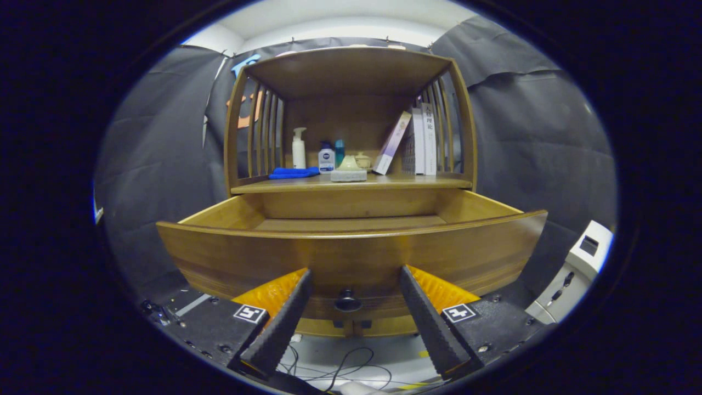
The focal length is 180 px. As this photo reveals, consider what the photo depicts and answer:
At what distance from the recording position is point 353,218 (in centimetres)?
46.1

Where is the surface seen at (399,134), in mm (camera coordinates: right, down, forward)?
(130, -226, 486)

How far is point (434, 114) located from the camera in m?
0.454

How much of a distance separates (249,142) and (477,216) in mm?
586

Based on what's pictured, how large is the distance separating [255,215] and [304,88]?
51.7 cm

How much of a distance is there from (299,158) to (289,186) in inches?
11.33

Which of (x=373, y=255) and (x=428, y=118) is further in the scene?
(x=428, y=118)

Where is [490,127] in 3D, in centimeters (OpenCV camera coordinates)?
(73.2, -45.7, 65.8)

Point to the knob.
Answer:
[347, 300]

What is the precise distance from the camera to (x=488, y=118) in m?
0.652

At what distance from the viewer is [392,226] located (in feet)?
1.323

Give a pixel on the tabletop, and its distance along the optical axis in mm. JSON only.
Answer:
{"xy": [351, 184], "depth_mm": 325}

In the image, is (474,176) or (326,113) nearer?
(474,176)

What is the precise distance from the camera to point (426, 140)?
1.565ft

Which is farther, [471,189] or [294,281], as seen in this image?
[471,189]

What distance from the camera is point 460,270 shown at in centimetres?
14.7

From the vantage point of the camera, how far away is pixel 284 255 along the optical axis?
137 millimetres

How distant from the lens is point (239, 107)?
30.9 cm

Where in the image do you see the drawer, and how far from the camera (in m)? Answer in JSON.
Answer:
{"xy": [351, 249], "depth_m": 0.136}

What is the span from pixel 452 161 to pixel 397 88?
381mm
